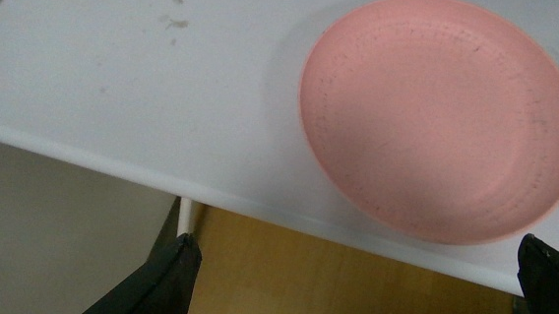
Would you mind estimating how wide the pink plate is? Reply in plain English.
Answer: Around 8.7 inches, I'd say.
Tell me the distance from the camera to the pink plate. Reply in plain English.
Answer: Roughly 13.3 inches from the viewpoint.
